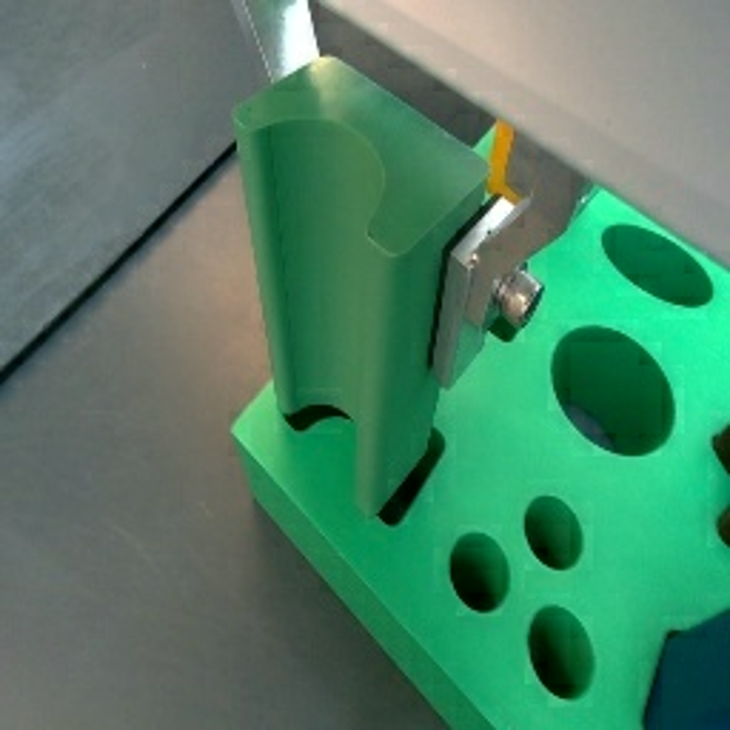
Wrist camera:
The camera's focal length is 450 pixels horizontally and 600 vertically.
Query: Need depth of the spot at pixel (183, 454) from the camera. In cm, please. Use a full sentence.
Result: In this image, the depth of the spot at pixel (183, 454) is roughly 23.7cm.
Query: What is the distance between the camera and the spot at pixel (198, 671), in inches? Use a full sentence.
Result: The z-distance from the camera to the spot at pixel (198, 671) is 7.5in.
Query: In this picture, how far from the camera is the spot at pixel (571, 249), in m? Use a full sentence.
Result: The range from the camera to the spot at pixel (571, 249) is 0.235m.
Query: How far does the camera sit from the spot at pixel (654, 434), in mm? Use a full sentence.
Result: The range from the camera to the spot at pixel (654, 434) is 202mm.
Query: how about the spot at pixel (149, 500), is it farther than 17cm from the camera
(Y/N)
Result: Y
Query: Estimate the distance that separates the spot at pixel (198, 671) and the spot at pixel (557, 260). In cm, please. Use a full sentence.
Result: The spot at pixel (557, 260) lies at a distance from the spot at pixel (198, 671) of about 22.6cm.
